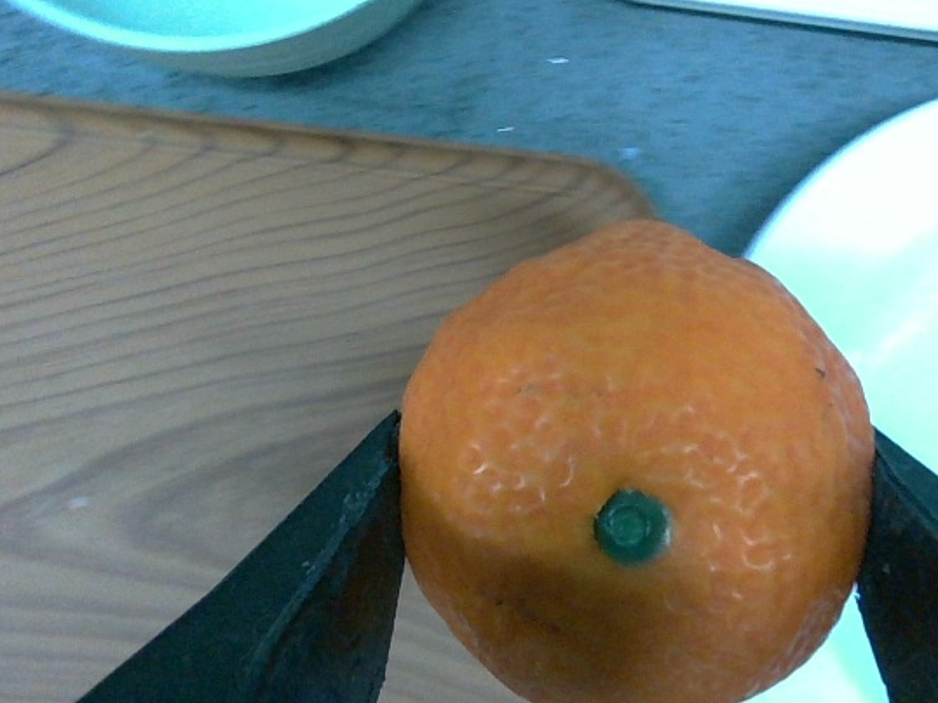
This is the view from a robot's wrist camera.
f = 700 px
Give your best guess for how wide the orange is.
2.4 in
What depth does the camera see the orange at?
3.0 in
